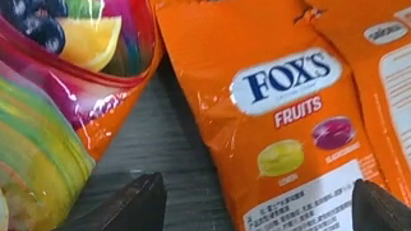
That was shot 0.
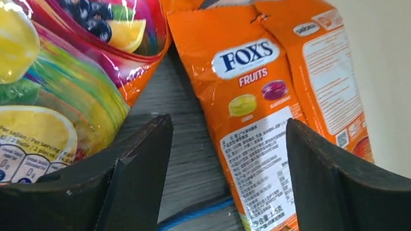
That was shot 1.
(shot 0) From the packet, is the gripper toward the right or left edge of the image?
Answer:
Left.
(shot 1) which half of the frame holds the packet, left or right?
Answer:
Right.
